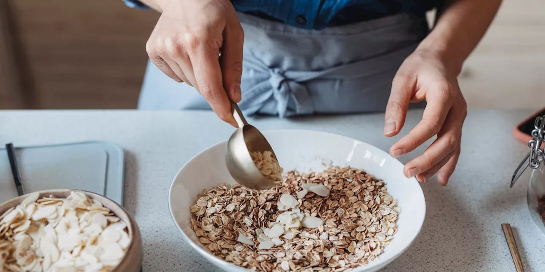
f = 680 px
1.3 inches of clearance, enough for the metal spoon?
no
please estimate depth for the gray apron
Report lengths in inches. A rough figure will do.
32 inches
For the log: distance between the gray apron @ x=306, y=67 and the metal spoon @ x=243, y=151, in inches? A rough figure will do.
9 inches
